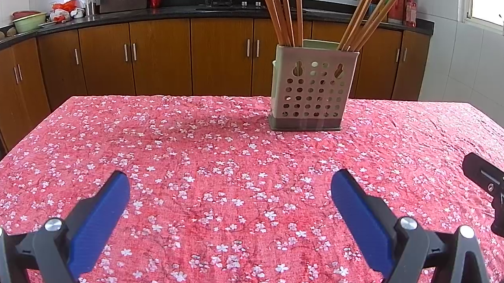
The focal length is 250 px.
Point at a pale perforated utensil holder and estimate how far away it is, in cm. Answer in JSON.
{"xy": [312, 76], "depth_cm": 36.4}
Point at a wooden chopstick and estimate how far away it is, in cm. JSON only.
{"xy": [279, 35], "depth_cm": 33.2}
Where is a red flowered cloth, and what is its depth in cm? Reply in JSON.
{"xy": [231, 250], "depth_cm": 20.0}
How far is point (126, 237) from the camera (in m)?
0.202
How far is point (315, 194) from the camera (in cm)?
26.8
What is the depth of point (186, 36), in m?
1.421
